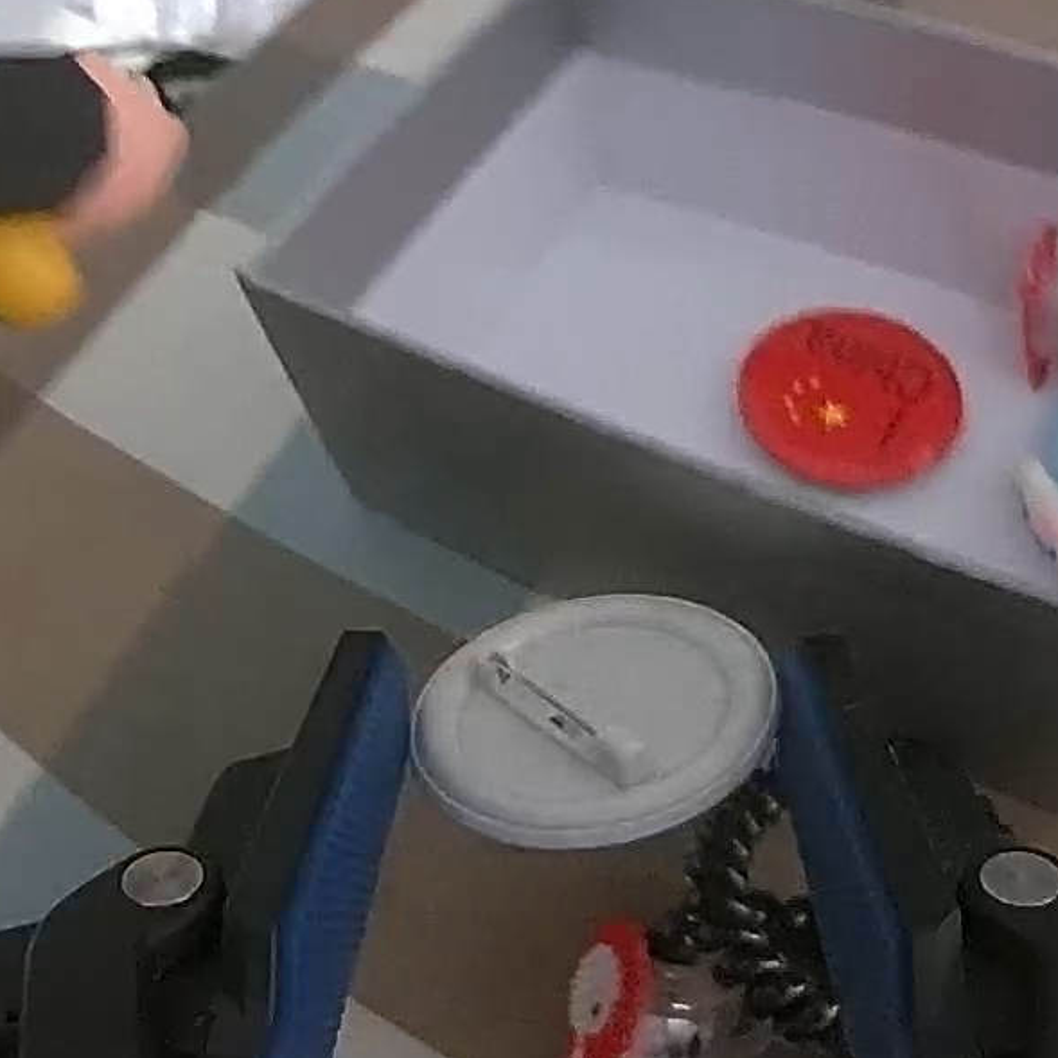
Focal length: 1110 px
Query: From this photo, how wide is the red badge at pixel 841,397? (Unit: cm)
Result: 4.2 cm
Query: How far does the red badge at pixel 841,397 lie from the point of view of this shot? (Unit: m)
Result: 0.199 m
